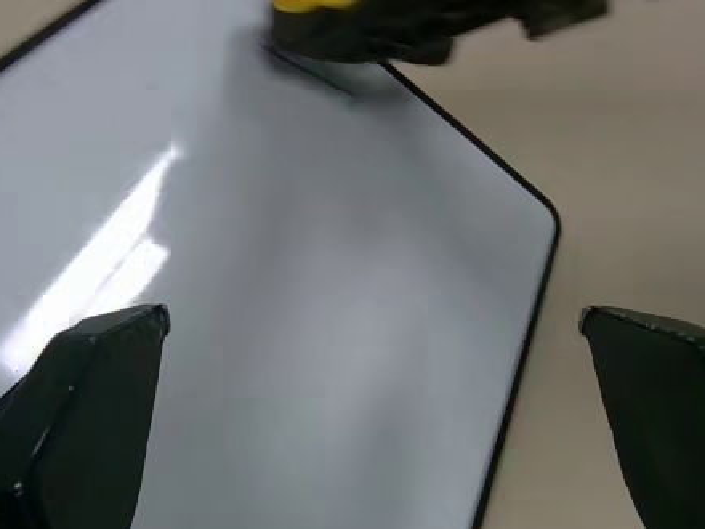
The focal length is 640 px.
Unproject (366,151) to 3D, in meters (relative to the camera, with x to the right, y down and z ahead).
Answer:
(0.005, -0.044, 0.249)

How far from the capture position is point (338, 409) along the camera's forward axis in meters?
0.19

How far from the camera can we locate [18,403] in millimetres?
65

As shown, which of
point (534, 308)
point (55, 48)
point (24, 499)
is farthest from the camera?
point (534, 308)

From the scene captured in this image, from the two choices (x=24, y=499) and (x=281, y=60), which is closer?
(x=24, y=499)

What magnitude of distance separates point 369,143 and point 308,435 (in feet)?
0.40

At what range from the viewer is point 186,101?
0.22 meters

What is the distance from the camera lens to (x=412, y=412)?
20.8 cm

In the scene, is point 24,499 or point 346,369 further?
point 346,369

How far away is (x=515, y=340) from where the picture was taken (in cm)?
24.7

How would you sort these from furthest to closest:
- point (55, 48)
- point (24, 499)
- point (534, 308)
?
point (534, 308) → point (55, 48) → point (24, 499)

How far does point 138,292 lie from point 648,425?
13.6 centimetres

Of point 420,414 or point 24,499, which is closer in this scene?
point 24,499

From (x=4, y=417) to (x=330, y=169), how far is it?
18.2 cm

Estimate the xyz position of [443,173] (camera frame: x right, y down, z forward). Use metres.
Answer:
(0.038, -0.038, 0.267)

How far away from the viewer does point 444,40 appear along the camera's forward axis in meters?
0.21

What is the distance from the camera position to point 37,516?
0.195ft

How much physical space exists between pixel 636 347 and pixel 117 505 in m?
0.07

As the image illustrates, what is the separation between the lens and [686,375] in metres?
0.08

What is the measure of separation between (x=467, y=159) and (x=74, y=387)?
0.23 meters

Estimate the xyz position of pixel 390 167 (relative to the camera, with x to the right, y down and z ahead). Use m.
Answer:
(0.015, -0.038, 0.252)

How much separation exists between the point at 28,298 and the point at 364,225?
117 millimetres

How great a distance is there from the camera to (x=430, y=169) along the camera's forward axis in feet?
0.87
